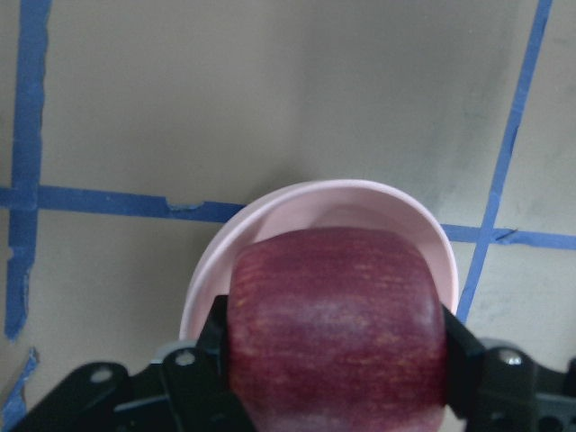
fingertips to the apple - 1.5 inches
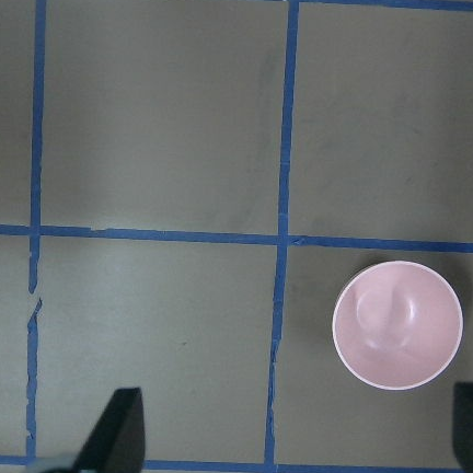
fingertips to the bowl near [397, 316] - 14.8 inches
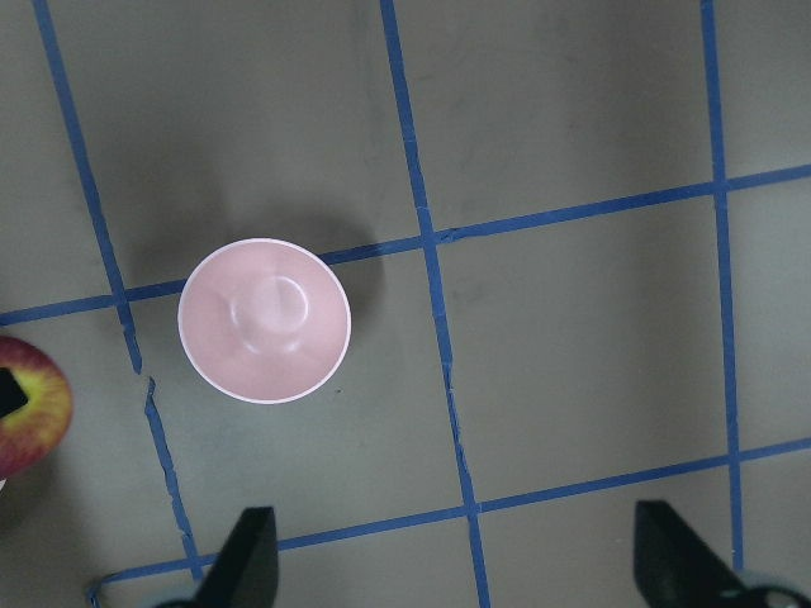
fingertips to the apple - 11.7 inches
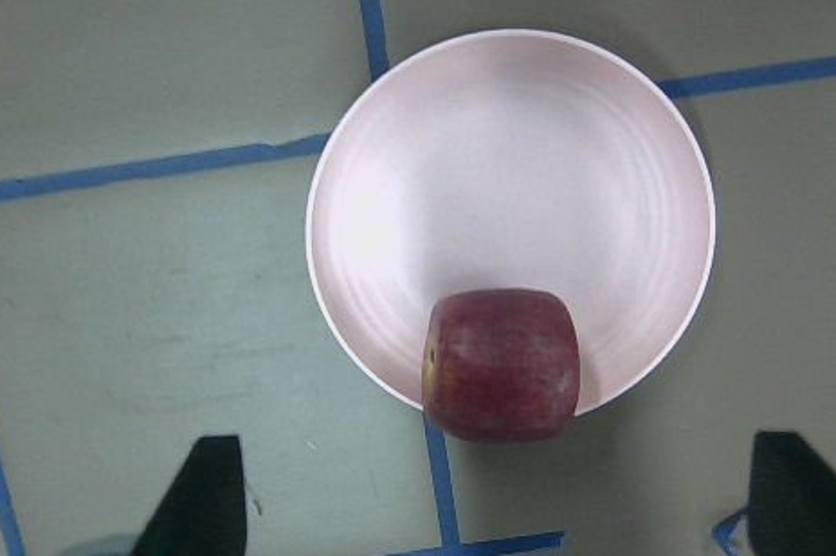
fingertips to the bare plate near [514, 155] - 10.9 inches
